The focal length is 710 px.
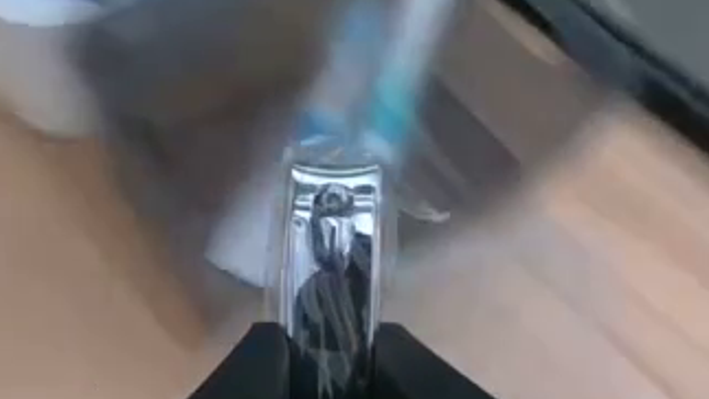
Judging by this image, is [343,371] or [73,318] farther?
[73,318]

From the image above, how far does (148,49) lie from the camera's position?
11.31 inches

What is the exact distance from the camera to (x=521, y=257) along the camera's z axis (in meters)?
0.335

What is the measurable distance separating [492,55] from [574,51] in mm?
39

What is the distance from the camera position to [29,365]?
0.863 feet

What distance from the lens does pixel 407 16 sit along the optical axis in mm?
334

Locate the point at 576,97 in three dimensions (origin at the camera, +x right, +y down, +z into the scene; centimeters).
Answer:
(9.4, -4.3, 32.1)

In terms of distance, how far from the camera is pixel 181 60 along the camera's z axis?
303 mm

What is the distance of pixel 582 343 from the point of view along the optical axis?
1.053 feet

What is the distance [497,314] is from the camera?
0.318m

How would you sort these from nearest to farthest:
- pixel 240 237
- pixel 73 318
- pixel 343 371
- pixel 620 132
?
1. pixel 343 371
2. pixel 73 318
3. pixel 240 237
4. pixel 620 132

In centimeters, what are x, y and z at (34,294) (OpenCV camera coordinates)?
(-13.2, 3.9, 27.8)

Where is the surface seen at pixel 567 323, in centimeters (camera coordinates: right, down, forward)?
(9.3, 5.5, 32.4)

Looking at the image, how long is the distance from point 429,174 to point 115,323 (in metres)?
0.162

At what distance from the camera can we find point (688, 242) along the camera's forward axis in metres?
0.363

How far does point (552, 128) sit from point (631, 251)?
0.241ft

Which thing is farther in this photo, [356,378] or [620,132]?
[620,132]

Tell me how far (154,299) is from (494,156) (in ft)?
0.590

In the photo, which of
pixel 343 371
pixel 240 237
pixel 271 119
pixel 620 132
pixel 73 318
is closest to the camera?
pixel 343 371

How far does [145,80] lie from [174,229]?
6.6cm

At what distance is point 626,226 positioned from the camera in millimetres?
358

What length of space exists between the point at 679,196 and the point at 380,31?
0.172 metres

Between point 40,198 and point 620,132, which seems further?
point 620,132
